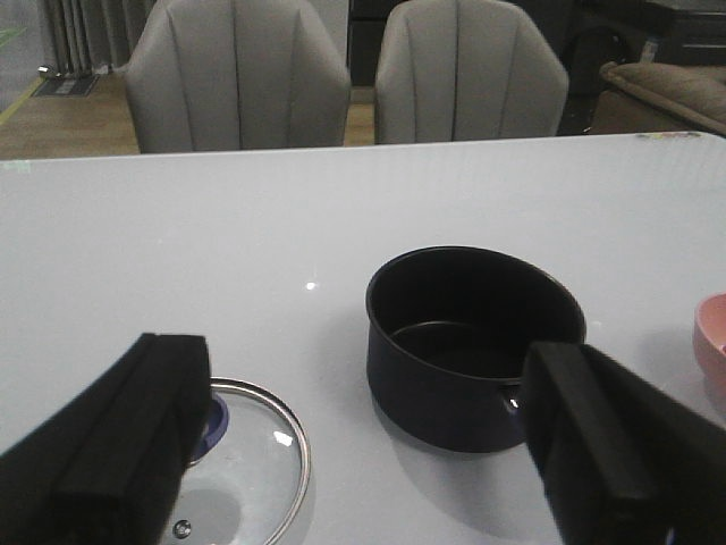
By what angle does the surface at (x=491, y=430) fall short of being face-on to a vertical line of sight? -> 82°.
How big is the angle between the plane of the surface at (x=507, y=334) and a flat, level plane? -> 80°.
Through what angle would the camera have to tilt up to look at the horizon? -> 35°.
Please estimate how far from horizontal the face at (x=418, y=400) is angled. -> 84°.
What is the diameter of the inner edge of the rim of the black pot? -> 15 cm.
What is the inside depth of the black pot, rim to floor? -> 9 cm.
